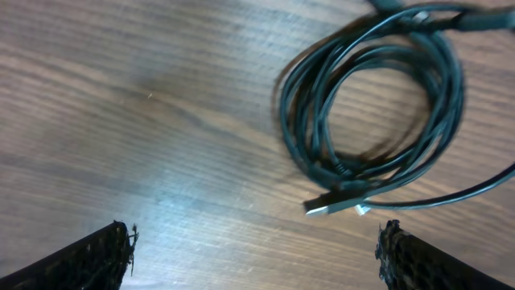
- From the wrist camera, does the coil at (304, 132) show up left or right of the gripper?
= right
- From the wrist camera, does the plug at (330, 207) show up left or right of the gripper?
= right
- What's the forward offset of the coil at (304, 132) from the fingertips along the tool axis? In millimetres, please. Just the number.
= 117
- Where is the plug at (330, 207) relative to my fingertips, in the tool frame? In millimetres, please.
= right by 47; down by 37; forward by 62
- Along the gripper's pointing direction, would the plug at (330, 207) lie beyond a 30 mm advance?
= yes
